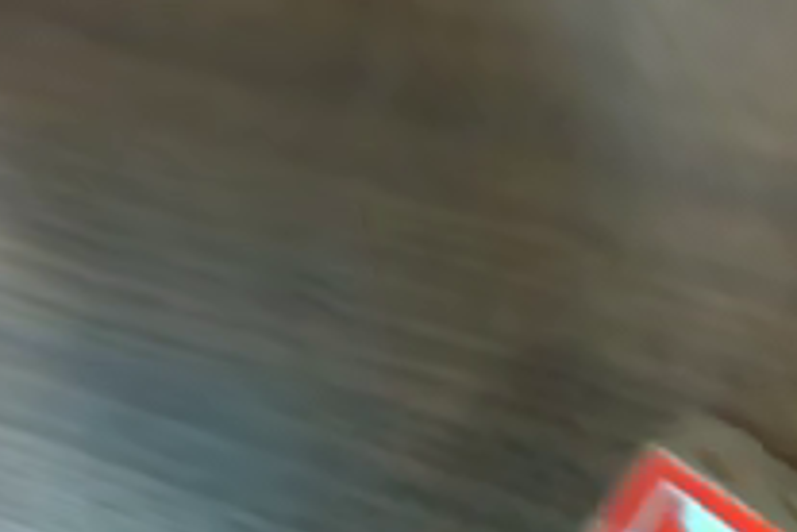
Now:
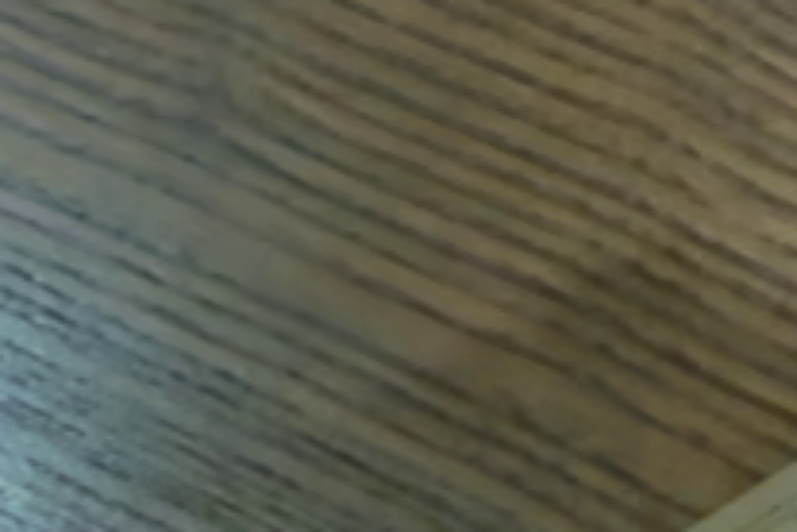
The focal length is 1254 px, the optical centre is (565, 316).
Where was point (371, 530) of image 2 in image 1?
[429, 530]
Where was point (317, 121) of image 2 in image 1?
[360, 279]
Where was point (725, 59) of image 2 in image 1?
[594, 204]
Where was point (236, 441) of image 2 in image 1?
[339, 485]
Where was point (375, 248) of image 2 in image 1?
[406, 351]
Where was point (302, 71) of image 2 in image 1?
[347, 250]
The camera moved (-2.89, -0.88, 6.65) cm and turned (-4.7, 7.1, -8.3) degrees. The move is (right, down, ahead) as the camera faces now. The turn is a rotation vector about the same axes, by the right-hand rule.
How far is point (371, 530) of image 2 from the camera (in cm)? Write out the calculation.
Same point in image 1: (429, 530)
Lens distortion: small
Corrected for the turn = (429, 530) rotated by (4.7, -7.1, 8.3) degrees = (249, 396)
Disparity in y = 396 - 530 = -134 px
Pixels from centre = 396 - 316 = 80 px
Depth = (focal length * move down - pixels from centre * move ahead) / disparity = (1254 * (-0.88) - 80 * 6.65) / (-134) = (-1103.52 - 532) / (-134) = -1635.52 / (-134) = 12.2 cm
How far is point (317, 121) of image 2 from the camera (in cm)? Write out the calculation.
Same point in image 1: (360, 279)
Lens distortion: small
Corrected for the turn = (360, 279) rotated by (4.7, -7.1, 8.3) degrees = (210, 131)
Disparity in x = 210 - 317 = -107 px
Pixels from centre = 210 - 565 = -355 px
Depth = (focal length * move right - pixels from centre * move ahead) / disparity = (1254 * (-2.89) - (-355) * 6.65) / (-107) = (-3624.06 - (-2360.75)) / (-107) = -1263.31 / (-107) = 11.8 cm
